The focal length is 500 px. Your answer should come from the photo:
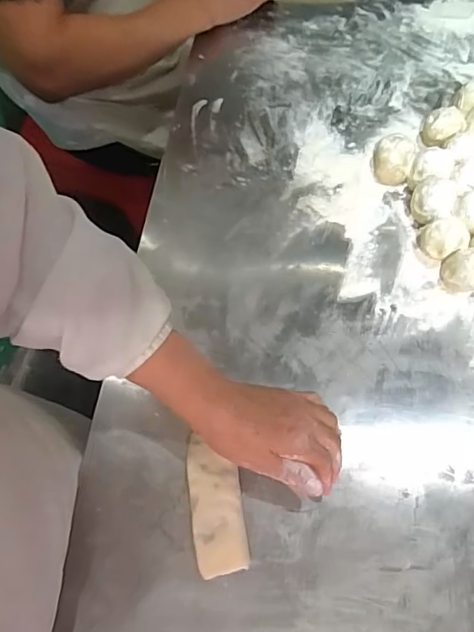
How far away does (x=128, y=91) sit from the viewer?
3.000 feet

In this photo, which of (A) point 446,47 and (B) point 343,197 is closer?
(B) point 343,197

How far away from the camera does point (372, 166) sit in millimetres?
634

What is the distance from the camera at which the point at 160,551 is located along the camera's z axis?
510 millimetres

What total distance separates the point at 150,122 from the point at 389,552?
2.624 feet

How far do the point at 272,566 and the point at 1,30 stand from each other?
2.242 feet

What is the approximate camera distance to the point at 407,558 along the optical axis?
0.471 metres

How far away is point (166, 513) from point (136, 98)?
0.721m

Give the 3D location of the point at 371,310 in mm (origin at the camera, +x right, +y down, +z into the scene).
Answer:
(159, -7, 566)

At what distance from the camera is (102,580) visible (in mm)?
509

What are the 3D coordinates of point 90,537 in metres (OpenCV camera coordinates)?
(-0.143, 0.222, 0.527)

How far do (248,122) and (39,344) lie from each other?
454mm

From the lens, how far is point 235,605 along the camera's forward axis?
479mm

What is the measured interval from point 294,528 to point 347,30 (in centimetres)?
71.4

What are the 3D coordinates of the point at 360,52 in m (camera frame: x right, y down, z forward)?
(0.190, -0.403, 0.729)

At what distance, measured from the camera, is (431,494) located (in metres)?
0.484

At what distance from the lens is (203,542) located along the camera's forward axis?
18.93 inches

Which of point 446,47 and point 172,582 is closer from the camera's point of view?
point 172,582

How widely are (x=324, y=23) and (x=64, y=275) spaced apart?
63.2 centimetres

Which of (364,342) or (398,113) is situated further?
(398,113)

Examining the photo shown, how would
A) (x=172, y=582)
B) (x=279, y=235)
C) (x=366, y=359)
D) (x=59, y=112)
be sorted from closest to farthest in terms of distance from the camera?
(x=172, y=582) < (x=366, y=359) < (x=279, y=235) < (x=59, y=112)

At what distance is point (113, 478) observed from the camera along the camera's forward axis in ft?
1.788

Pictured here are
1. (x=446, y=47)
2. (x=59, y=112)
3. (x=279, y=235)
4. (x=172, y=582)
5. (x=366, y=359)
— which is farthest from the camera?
(x=59, y=112)
